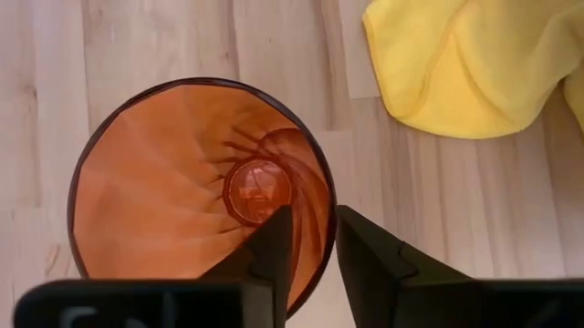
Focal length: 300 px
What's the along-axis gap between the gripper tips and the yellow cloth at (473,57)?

Approx. 16 cm

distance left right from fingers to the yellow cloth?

14 cm to the right

